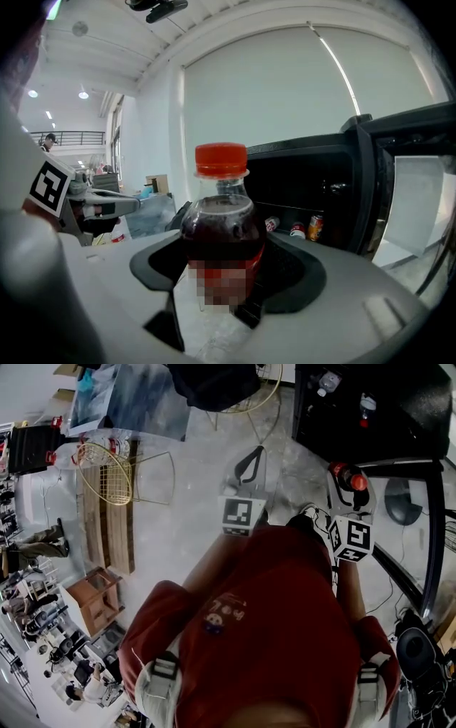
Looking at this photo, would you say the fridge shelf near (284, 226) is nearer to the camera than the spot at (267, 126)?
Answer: Yes.
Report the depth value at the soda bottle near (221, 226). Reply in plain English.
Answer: The soda bottle near (221, 226) is at a depth of 3.0 in.
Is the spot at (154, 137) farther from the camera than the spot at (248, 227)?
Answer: Yes.
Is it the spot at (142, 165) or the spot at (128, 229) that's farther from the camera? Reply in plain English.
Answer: Depth comparison of the spot at (142, 165) and the spot at (128, 229): the farther is the spot at (142, 165).
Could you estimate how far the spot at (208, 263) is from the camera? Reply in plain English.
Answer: The distance between the lens and the spot at (208, 263) is 3.2 in.
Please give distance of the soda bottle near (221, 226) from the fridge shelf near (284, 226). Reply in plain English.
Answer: The distance of the soda bottle near (221, 226) from the fridge shelf near (284, 226) is about 21.8 in.
